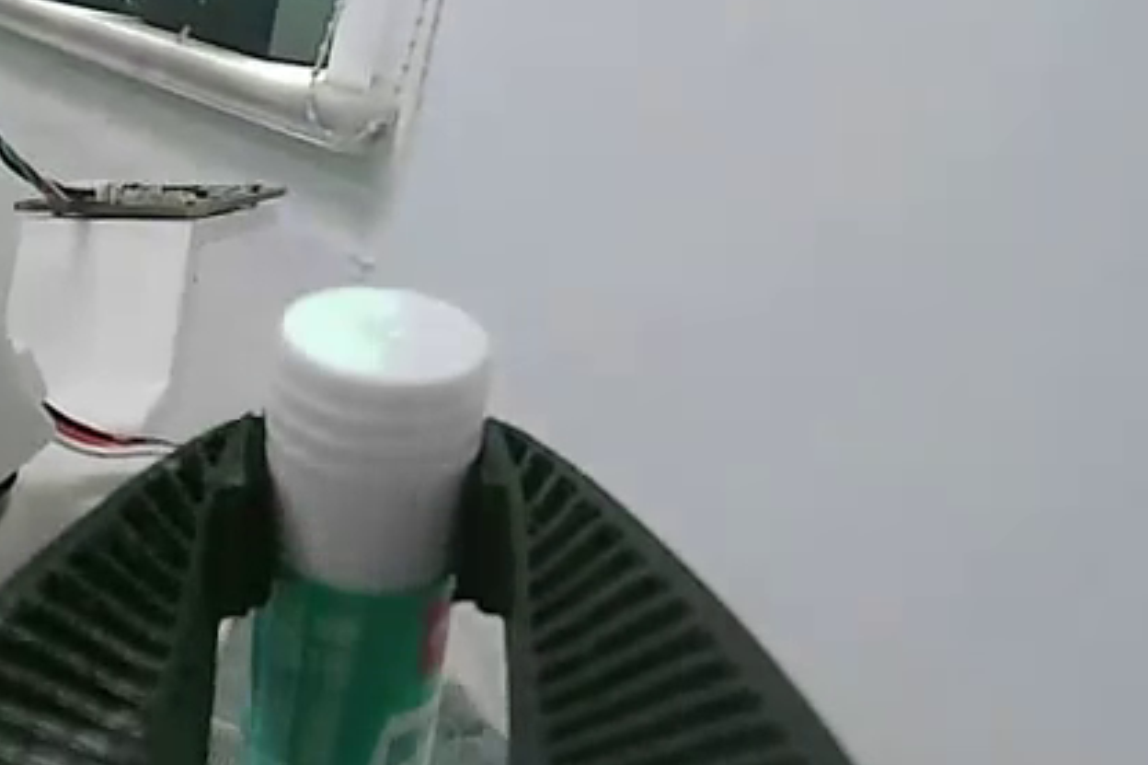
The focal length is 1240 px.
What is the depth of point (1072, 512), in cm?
44.0
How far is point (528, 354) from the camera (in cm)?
60.7
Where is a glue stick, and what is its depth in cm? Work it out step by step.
Pixel: (382, 371)
Edge pixels: (280, 570), (450, 592)
Apparent size = √((450 − 280)² + (592 − 570)²) = 171 px
True size ≈ 1.7 cm
Depth = focal length × true size / apparent size = 1240 × 1.7 / 171 = 12.3 cm
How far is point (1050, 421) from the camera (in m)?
0.45
